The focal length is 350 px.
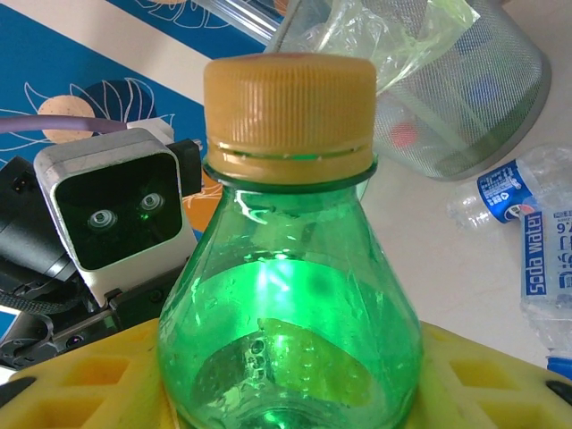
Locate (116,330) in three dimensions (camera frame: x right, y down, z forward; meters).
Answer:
(-0.072, 0.049, 0.149)

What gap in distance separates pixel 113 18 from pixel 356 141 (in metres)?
0.838

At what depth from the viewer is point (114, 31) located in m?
0.713

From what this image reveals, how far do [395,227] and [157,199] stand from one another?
48.7 centimetres

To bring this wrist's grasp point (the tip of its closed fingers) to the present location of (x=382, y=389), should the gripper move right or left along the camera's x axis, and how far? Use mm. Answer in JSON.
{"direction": "right", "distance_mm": 17}

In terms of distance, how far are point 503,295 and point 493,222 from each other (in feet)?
0.255

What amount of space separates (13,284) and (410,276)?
450 mm

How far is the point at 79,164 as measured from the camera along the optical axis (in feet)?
0.384

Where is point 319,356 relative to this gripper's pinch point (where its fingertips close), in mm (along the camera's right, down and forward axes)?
(5, -8, -31)

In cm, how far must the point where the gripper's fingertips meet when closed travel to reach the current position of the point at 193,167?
8.5

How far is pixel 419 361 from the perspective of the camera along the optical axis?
7.3 centimetres

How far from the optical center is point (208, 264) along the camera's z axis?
7.0 centimetres

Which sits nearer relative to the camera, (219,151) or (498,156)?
(219,151)

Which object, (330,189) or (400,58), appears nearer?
(330,189)

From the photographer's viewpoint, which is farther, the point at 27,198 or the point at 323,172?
the point at 27,198

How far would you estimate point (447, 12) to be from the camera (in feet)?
1.073

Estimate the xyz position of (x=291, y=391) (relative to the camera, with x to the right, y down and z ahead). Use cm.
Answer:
(0.1, 3.1, 6.2)

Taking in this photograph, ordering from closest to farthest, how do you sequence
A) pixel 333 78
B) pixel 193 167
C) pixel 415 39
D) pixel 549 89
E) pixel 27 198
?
pixel 333 78 < pixel 193 167 < pixel 27 198 < pixel 415 39 < pixel 549 89

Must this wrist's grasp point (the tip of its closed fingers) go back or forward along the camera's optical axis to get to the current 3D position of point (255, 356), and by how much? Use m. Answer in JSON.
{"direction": "back", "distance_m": 0.030}

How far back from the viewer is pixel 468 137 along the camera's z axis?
41.3 cm

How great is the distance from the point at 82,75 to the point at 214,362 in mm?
796

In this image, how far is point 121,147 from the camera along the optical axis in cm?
12.5

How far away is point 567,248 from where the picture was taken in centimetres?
28.1

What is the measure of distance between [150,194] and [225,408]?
9.4 cm

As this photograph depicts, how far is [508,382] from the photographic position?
0.067 metres

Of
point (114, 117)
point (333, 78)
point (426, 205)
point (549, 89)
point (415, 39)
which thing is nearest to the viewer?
point (333, 78)

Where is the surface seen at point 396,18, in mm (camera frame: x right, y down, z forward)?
(100, -175, 311)
